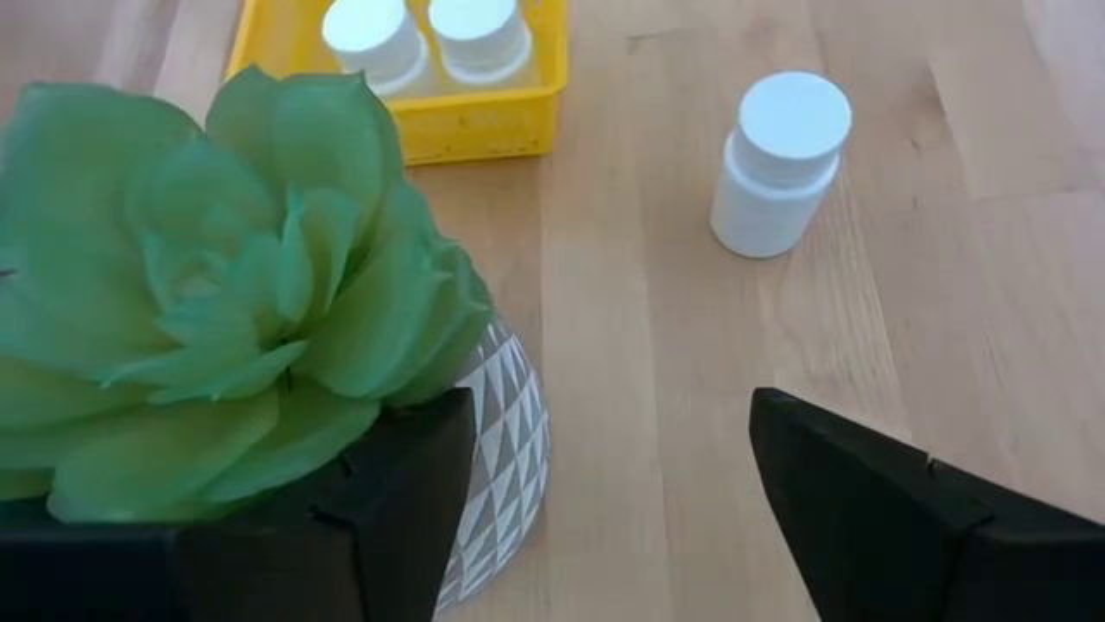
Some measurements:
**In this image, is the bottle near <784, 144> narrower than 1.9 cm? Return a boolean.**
false

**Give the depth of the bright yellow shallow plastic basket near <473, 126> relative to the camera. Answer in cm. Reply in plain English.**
24.5 cm or so.

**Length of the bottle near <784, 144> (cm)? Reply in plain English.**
About 7.4 cm.

